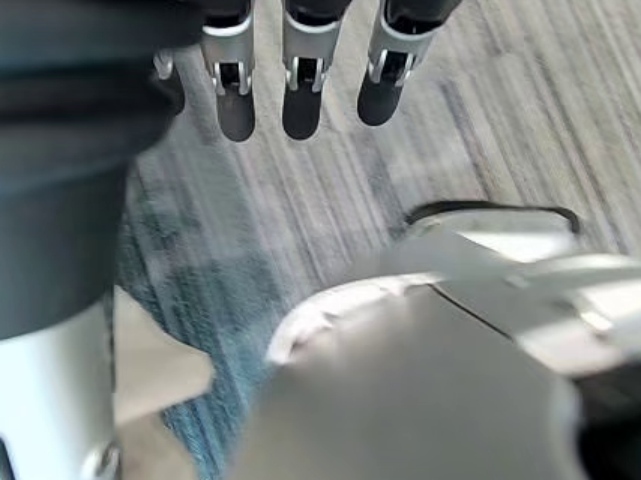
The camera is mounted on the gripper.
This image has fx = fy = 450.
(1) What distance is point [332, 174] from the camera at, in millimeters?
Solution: 638
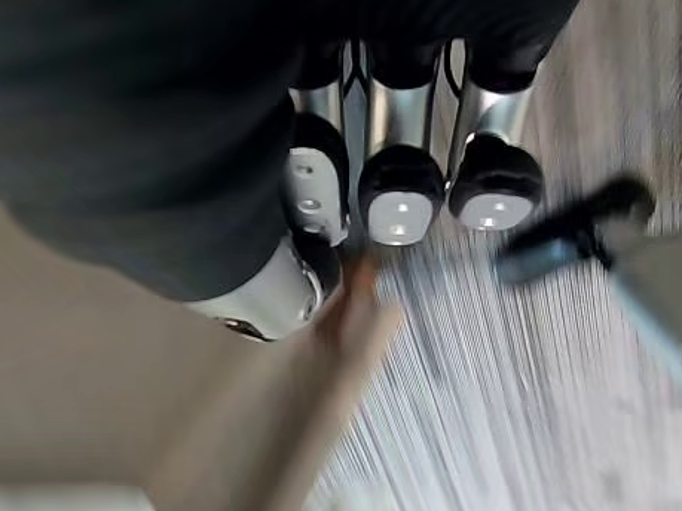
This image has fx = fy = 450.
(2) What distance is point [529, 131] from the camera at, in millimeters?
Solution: 563
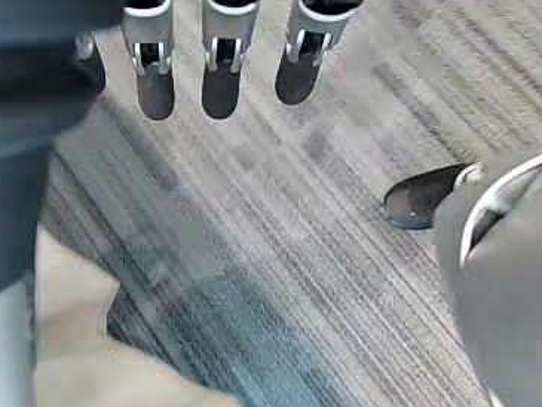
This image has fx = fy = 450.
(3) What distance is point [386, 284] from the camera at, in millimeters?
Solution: 588
